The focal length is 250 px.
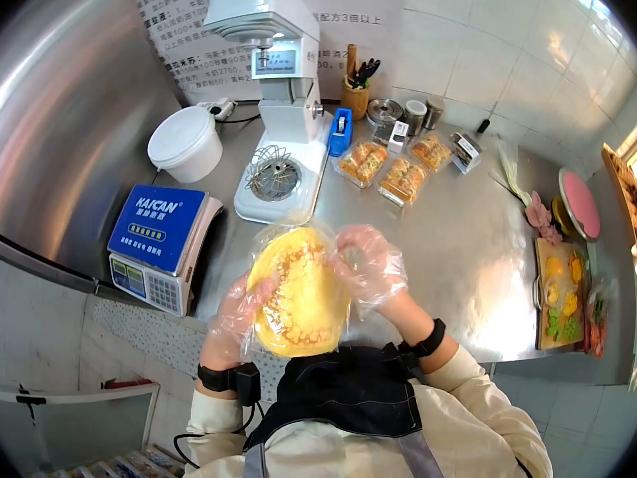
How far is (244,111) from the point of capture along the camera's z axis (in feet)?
3.75

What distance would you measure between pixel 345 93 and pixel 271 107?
271mm

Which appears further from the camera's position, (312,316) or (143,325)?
(143,325)

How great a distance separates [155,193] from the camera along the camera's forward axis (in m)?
0.59

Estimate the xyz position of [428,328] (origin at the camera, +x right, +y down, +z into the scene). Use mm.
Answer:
(152, 123, 298)

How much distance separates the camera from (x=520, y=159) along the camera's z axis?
2.883 feet

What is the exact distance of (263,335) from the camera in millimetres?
297

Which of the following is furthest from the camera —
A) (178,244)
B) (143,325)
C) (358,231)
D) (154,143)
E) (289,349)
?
(143,325)

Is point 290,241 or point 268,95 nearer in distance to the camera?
point 290,241

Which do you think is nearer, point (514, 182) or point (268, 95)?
point (268, 95)

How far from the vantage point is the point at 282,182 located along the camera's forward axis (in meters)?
0.63

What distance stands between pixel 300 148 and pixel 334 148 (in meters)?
0.11

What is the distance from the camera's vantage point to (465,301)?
1.753 feet

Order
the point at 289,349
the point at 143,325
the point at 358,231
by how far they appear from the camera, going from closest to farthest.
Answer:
1. the point at 289,349
2. the point at 358,231
3. the point at 143,325

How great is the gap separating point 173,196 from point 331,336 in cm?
54.1

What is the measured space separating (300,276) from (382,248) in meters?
0.11

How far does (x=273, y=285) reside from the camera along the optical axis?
0.30 meters

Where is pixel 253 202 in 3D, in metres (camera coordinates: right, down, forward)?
(-0.172, -0.096, 0.631)

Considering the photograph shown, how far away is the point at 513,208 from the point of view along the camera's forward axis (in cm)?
61.8

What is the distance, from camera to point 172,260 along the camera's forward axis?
1.649ft

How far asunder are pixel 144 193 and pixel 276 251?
1.889ft

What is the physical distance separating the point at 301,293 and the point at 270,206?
0.37 meters

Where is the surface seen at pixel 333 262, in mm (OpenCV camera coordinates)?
(20, 31, 323)
